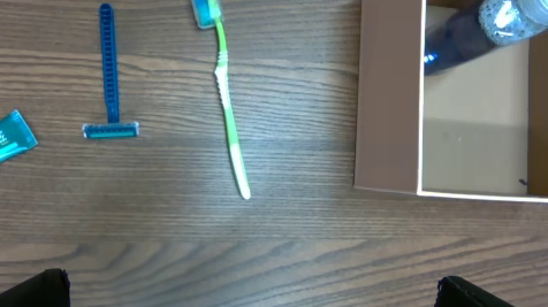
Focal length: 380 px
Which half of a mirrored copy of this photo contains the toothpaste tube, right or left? right
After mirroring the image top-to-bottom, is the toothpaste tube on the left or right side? left
